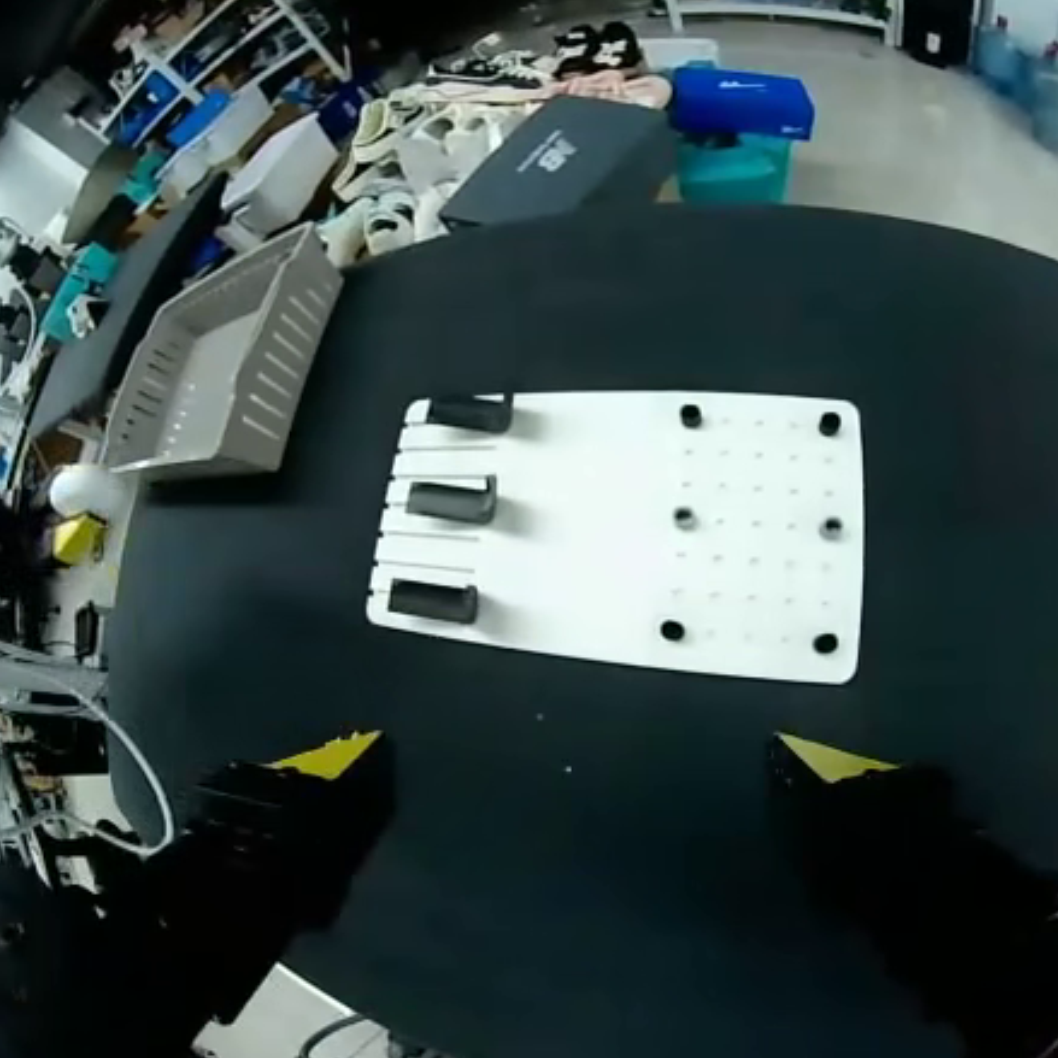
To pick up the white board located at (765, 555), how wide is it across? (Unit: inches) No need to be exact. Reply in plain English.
For the white board located at (765, 555), the width is 6 inches.
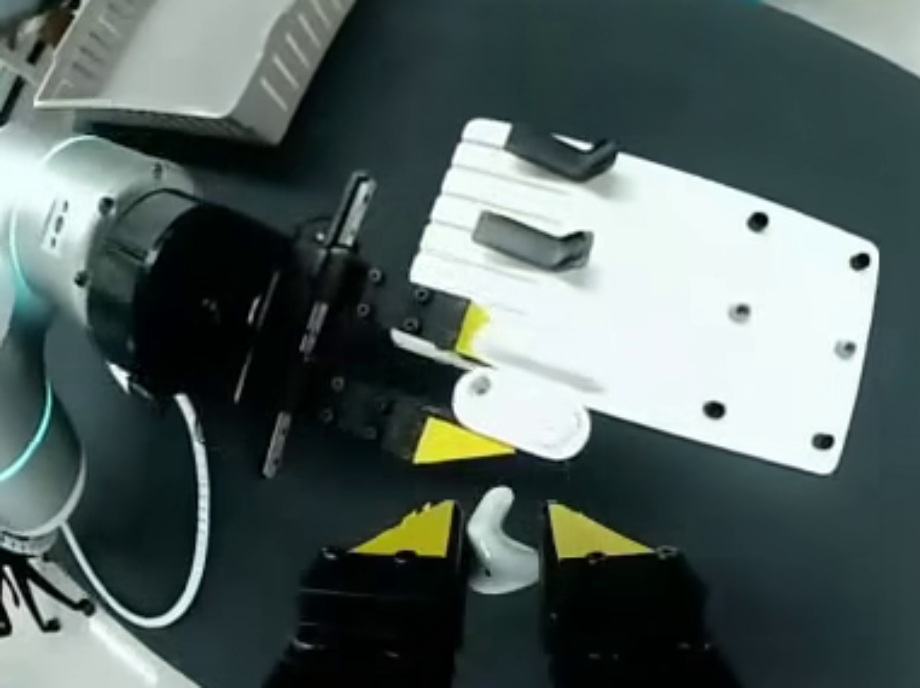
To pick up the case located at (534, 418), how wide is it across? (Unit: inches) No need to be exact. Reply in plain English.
For the case located at (534, 418), the width is 1 inch.
